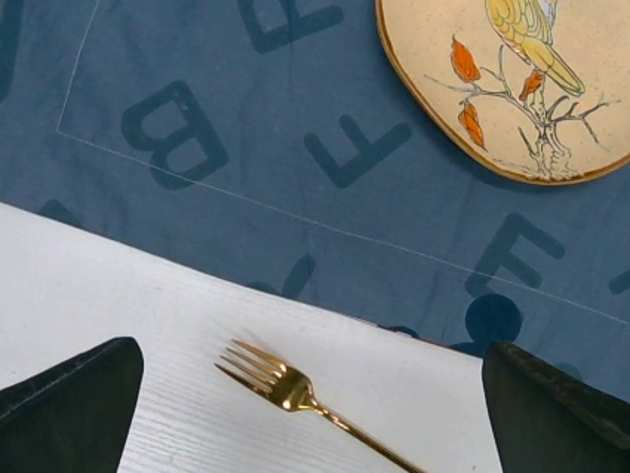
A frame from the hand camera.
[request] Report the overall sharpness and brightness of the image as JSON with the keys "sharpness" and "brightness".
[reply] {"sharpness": "mostly clear", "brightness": "well lit"}
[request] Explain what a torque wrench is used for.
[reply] A torque wrench is used to tighten a bolt or nut to a specific torque.
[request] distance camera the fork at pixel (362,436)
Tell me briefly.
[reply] I'd say 0.330 meters.
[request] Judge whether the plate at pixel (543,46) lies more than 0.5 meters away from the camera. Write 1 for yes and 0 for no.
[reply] 0
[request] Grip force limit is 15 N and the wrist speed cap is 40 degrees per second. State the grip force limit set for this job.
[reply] The grip force limit is 15 N.
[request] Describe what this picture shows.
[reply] A gold fork lies on a white surface beside a blue cloth, with part of a plate decorated with a yellow bird at the top right and two dark gripper fingers at the bottom corners.
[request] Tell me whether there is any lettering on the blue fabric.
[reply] Yes, the blue fabric has darker blue letters on it.
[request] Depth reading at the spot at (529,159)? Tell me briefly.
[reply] The spot at (529,159) sits about 0.340 meters away.
